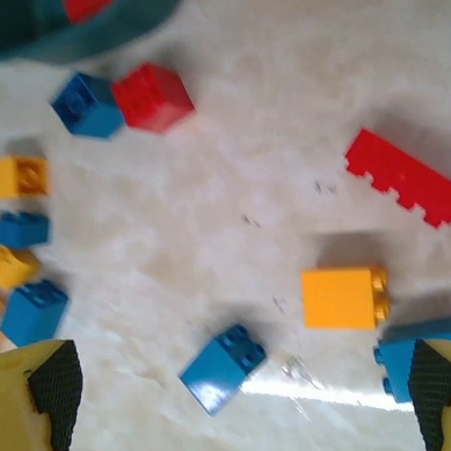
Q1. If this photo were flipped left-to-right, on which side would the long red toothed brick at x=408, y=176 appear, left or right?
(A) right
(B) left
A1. B

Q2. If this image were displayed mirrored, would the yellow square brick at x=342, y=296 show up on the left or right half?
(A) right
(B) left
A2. B

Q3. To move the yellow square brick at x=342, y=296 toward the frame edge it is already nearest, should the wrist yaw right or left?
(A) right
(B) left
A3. B

